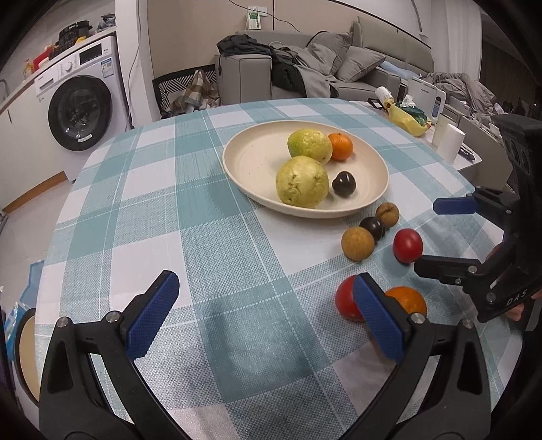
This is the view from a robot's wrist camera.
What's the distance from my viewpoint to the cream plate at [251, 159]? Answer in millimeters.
257 millimeters.
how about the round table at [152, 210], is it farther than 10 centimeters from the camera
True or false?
true
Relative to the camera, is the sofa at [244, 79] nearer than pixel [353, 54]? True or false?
true
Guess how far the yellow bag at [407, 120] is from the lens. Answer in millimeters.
I'd estimate 555 millimeters.
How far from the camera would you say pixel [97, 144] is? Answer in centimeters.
Roughly 90.2 centimeters from the viewpoint.
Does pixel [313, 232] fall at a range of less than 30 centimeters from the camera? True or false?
true
